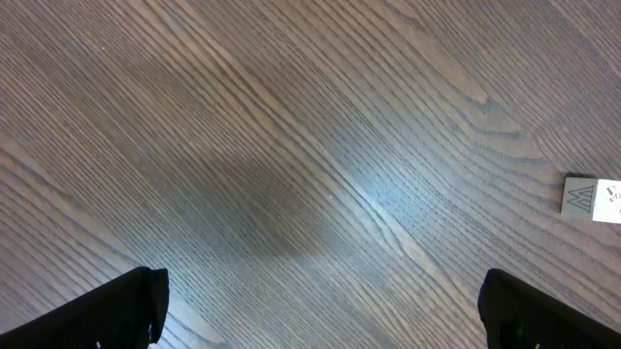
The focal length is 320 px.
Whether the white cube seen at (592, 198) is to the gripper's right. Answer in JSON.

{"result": true}

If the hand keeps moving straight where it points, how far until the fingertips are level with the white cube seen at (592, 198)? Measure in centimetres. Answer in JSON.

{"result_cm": 12.8}

